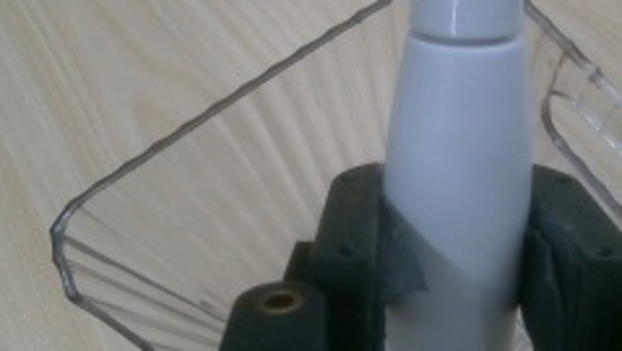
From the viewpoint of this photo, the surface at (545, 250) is 3.1 in away.
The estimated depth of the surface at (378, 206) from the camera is 3.5 in.
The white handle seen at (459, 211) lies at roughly 3.2 in from the camera.
